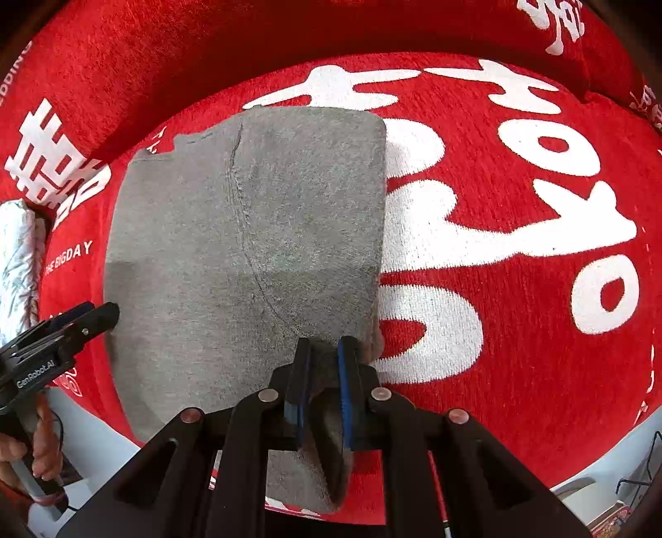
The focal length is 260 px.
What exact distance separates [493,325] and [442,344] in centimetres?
4.0

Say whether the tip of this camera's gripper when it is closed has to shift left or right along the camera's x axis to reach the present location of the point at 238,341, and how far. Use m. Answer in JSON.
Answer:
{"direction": "left", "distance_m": 0.051}

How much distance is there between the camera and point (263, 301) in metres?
0.137

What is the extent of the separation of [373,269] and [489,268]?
8.9 cm

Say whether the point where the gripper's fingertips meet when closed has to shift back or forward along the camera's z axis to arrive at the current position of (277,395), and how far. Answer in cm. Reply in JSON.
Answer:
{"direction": "back", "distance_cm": 4.9}

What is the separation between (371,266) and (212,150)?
15.6 centimetres

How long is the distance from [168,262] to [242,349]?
0.282ft

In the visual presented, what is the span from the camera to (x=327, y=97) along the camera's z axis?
20.9cm

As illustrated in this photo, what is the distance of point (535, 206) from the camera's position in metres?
0.143

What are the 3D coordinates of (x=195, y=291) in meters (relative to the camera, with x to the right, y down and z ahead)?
(-0.083, 0.007, 0.148)

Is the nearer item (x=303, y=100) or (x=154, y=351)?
(x=154, y=351)

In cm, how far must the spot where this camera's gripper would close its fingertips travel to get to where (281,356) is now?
2.5

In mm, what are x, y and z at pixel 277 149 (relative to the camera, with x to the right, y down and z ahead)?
(-32, -88, 151)

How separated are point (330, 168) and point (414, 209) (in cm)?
6.7

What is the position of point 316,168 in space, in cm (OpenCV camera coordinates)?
(-0.6, -6.8, 14.3)

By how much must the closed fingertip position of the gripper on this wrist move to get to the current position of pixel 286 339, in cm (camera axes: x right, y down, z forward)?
(-2.2, -0.6, 0.2)

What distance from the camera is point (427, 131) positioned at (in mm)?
172

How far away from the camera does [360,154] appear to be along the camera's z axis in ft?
0.457

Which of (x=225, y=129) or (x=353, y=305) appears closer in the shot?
(x=353, y=305)

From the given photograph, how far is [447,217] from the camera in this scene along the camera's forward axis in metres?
0.161

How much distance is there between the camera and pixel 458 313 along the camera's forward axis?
150mm

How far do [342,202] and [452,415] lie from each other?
0.378ft

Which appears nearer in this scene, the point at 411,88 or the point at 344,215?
the point at 344,215

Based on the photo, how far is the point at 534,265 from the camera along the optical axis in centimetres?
13.8

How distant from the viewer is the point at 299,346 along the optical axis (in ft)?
0.371
